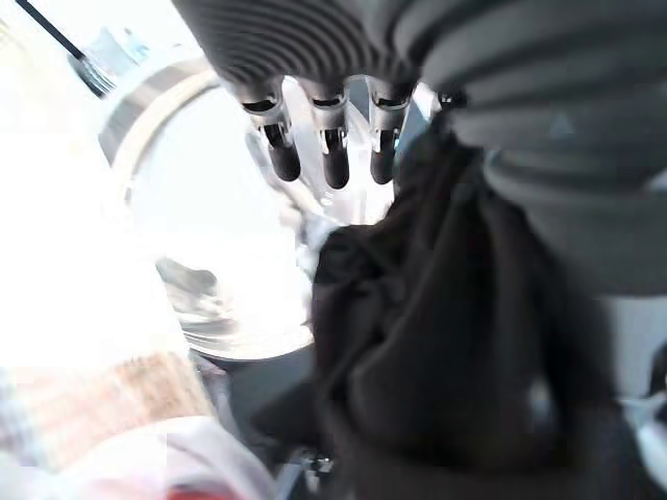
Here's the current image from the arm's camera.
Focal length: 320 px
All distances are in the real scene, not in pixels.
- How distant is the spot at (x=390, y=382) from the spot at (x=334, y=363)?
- 20 mm
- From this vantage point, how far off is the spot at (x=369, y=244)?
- 98 mm
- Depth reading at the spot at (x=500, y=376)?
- 69 mm
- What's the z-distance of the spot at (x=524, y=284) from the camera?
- 66 mm
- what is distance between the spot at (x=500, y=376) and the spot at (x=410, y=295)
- 25 mm
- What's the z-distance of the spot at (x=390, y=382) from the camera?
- 74 mm
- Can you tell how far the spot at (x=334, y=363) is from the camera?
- 88 mm
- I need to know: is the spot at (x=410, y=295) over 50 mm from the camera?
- yes
